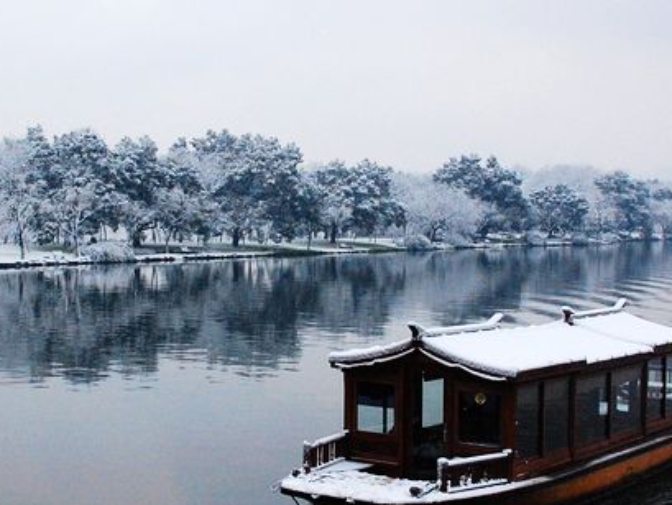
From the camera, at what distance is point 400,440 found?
1839cm

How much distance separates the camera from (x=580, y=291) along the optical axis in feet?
229

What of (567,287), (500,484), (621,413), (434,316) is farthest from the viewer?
(567,287)

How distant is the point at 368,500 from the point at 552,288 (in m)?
58.8

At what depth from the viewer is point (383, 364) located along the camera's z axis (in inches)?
734

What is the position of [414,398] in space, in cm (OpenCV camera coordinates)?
(149, 278, 1861)

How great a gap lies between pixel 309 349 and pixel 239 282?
112 ft

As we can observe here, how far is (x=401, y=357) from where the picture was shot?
1840cm

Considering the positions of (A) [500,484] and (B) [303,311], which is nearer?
(A) [500,484]

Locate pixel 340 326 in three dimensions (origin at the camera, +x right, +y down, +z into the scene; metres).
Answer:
(0.23, 3.61, 47.60)

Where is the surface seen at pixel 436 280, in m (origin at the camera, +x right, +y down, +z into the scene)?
(7.95, 2.27, 78.67)

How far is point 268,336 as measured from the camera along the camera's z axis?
4366 cm

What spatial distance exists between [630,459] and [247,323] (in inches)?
1163

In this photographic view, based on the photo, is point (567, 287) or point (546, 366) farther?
point (567, 287)

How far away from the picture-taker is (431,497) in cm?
1639

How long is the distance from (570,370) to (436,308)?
1495 inches

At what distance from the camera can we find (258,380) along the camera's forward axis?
3284 centimetres

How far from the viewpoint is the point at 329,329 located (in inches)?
1821

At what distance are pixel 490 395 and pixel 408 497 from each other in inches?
111

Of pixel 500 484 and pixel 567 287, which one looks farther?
pixel 567 287

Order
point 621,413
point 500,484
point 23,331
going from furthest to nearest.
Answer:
point 23,331 → point 621,413 → point 500,484

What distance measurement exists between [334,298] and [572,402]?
140ft

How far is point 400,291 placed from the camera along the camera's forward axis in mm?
67286
